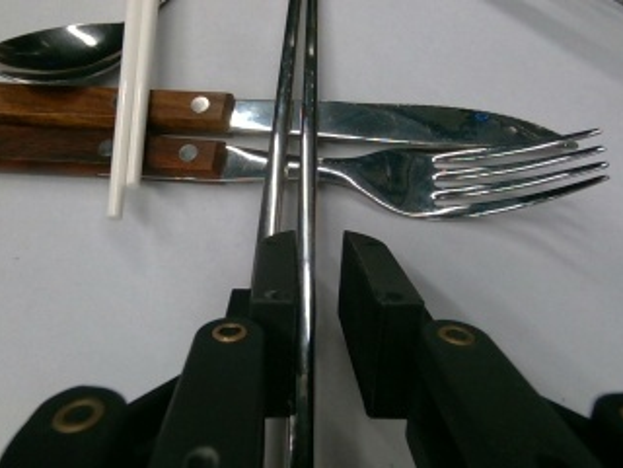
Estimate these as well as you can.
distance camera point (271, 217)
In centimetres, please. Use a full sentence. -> Relative to the camera, point (271, 217) sits at a depth of 11.3 cm.
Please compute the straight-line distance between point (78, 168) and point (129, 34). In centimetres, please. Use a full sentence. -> The Euclidean distance from point (78, 168) to point (129, 34) measures 4.9 cm.
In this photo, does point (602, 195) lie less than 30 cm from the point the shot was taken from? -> yes
